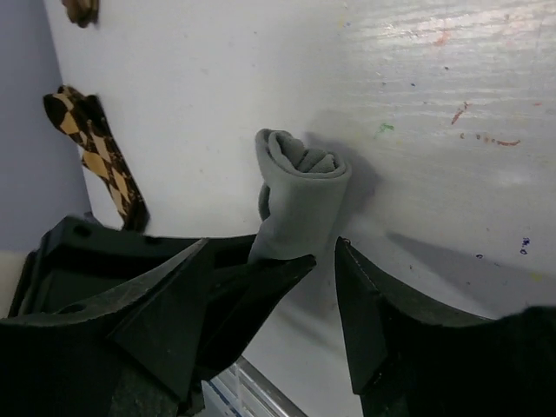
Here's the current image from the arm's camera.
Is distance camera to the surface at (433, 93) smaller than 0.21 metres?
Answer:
yes
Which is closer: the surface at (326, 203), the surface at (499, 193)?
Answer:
the surface at (499, 193)
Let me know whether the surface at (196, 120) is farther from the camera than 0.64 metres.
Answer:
no
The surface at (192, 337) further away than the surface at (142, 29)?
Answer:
no
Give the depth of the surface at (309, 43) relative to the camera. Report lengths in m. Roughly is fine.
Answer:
0.16 metres
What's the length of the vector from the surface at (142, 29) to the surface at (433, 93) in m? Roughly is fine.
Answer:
0.27 metres
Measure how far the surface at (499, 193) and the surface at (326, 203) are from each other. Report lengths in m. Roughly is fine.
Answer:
0.07 metres
